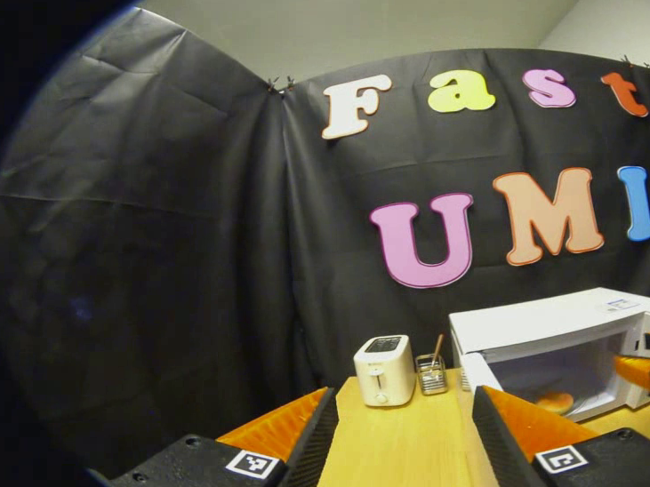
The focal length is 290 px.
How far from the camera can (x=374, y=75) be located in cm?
91.7

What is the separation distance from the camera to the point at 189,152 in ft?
2.22

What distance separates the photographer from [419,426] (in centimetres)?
44.8

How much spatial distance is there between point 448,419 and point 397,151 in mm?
855

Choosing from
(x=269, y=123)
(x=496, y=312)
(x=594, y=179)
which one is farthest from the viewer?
(x=269, y=123)

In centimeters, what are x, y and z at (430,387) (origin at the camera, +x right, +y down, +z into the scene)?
(24.3, 40.6, 58.4)

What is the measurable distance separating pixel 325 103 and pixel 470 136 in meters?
0.56

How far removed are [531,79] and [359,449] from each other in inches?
53.01

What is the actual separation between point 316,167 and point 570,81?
104.9 cm

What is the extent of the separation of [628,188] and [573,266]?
0.39m

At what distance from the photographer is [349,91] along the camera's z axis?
0.95 metres

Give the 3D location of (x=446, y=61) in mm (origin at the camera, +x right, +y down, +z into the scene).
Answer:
(390, -811, 806)

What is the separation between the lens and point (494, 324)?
0.41 meters

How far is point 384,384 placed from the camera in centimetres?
56.5

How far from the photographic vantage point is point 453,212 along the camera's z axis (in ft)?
2.44

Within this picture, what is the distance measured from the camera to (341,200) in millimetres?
903

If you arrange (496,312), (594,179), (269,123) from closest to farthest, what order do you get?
(496,312) → (594,179) → (269,123)

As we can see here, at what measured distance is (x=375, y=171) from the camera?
0.87m

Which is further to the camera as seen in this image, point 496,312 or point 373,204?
point 373,204

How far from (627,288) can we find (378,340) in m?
0.82

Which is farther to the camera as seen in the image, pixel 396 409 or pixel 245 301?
pixel 245 301

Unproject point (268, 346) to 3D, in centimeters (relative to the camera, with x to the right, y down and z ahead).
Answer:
(-17.7, 32.7, 76.7)
